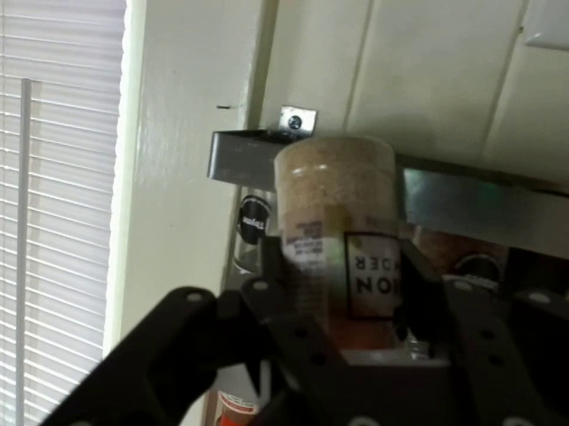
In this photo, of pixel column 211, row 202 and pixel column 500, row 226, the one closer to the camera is pixel column 500, row 226.
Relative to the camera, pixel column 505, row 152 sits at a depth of 26.6cm.
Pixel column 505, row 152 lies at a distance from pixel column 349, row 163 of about 15.9cm.
